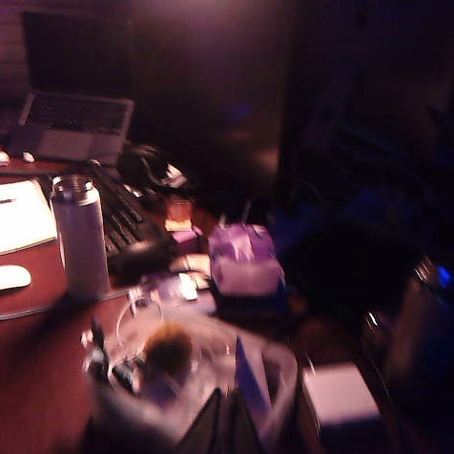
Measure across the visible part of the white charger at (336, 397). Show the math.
Actual span ≈ 8.3 cm
Opposite edges: (308, 402), (370, 392)
Span in pixels = √((370 − 308)² + (402 − 392)²) = 63 px
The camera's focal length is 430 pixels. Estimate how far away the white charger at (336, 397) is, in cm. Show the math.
Distance = focal length × actual span ÷ span in pixels = 430 × 8.3 ÷ 63 = 56.7 cm
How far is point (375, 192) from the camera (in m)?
1.028
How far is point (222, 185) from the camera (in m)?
1.036
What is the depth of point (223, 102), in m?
0.850
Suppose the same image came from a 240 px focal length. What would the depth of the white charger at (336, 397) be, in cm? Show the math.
Distance = focal length × actual span ÷ span in pixels = 240 × 8.3 ÷ 63 = 31.6 cm
